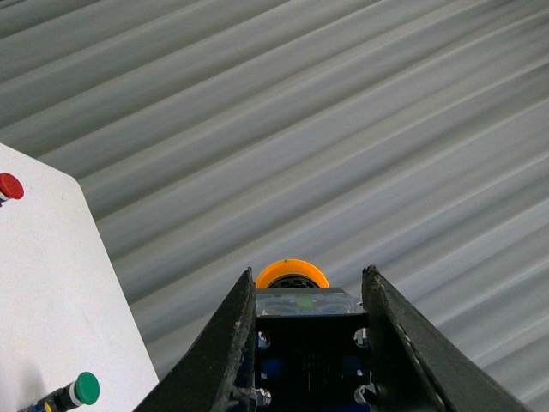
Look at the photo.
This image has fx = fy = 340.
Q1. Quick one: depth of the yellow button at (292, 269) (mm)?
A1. 171

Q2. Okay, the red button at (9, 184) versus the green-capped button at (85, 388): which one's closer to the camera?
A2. green-capped button

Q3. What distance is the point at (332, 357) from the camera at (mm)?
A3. 93

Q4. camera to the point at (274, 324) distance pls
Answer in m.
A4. 0.092

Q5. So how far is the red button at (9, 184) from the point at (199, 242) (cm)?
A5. 54.7

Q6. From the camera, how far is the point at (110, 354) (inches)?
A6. 22.3

